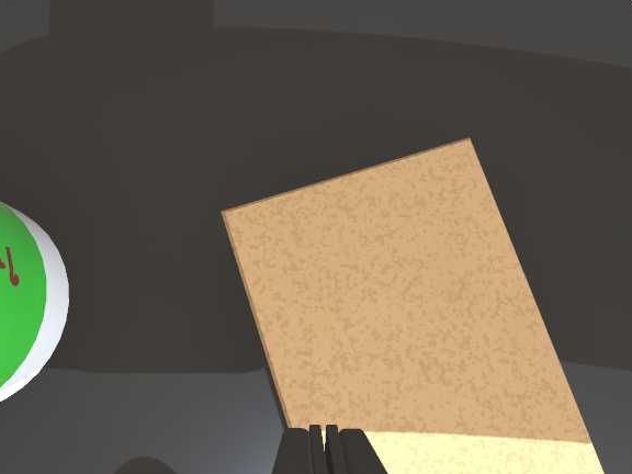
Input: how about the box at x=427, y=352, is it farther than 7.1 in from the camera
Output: no
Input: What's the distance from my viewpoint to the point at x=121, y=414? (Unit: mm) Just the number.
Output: 132
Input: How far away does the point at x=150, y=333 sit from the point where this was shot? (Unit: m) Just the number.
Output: 0.137
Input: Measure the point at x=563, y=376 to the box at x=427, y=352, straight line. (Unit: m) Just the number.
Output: 0.032
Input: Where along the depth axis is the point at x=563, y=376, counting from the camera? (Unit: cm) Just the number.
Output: 11.4
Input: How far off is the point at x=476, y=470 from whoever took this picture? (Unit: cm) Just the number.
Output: 10.8
